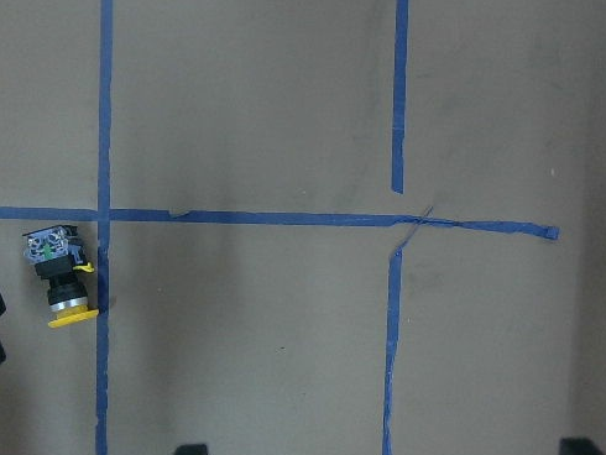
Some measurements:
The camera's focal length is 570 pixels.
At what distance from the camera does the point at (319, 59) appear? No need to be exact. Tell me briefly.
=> Around 48 cm.
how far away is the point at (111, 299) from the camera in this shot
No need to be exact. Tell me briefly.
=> Maybe 49 cm.
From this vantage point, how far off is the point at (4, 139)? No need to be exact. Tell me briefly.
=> Somewhere near 49 cm.
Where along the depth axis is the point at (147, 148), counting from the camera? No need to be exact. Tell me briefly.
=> Looks like 49 cm.
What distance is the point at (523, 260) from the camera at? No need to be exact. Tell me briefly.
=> Close to 47 cm.
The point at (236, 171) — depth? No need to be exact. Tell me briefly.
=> 48 cm from the camera.
